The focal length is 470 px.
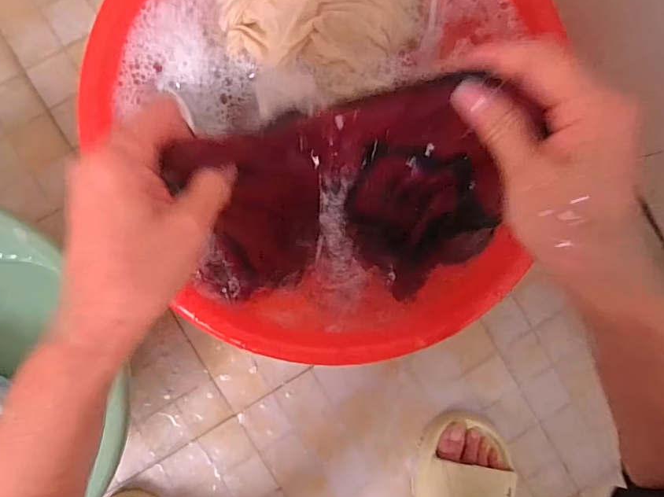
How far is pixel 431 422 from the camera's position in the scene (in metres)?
0.558

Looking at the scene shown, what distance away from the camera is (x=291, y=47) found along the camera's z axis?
1.268 feet

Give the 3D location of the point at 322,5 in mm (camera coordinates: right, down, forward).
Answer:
(-9, -205, 395)

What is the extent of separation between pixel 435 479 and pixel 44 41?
25.85 inches

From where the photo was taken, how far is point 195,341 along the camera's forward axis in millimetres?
532

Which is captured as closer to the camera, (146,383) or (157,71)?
(157,71)

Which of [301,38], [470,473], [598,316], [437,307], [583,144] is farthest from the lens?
[470,473]

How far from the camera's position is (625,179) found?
20.2 centimetres

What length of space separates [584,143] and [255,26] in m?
0.303

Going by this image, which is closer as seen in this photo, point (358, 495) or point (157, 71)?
point (157, 71)

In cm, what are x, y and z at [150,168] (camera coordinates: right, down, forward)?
(-8.2, -3.6, 21.0)

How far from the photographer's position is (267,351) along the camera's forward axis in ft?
1.317

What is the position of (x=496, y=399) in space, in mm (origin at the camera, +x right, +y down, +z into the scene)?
(197, 181, 565)

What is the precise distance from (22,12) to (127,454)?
0.508m

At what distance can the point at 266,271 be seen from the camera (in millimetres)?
406

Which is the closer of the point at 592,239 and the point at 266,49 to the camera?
the point at 592,239

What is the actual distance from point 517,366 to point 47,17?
2.211 feet

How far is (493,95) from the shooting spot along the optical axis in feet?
0.723

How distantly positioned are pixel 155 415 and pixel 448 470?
33.5 cm

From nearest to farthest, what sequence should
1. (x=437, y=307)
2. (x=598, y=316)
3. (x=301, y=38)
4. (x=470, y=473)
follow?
1. (x=598, y=316)
2. (x=301, y=38)
3. (x=437, y=307)
4. (x=470, y=473)

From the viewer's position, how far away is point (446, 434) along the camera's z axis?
0.538 metres

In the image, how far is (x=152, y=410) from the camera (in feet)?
1.746

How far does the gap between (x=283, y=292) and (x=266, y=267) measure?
2.9 cm
